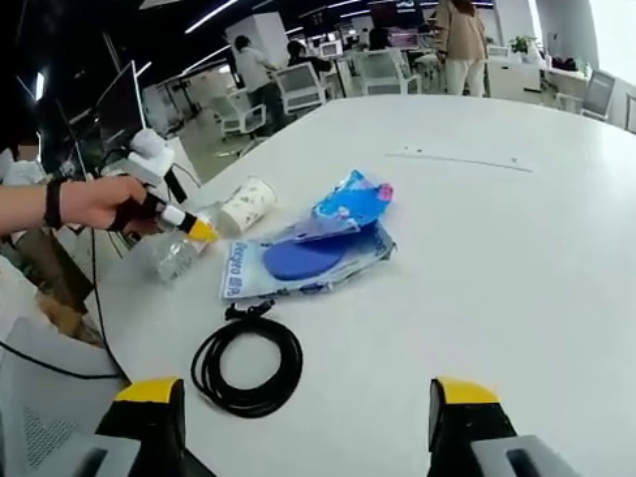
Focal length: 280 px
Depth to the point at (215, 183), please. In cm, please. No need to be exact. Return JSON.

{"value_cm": 66}

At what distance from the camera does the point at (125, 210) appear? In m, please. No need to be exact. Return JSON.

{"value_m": 0.33}

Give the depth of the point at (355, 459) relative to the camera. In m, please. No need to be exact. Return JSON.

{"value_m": 0.15}

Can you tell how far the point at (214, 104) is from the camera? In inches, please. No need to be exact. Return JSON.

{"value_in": 114}

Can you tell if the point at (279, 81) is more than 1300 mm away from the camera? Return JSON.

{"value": true}

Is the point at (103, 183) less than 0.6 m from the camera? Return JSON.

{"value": true}

